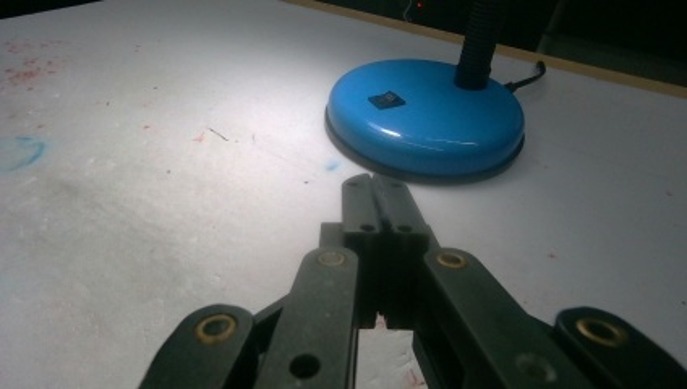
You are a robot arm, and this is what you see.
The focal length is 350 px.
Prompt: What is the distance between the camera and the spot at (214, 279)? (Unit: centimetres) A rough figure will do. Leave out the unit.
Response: 16

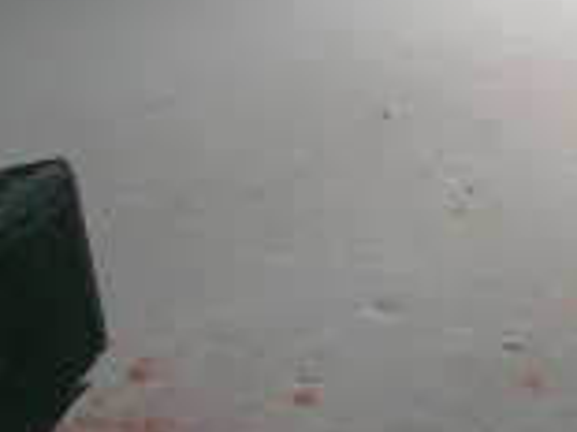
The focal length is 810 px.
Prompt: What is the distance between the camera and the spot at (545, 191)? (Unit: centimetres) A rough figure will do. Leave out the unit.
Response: 20

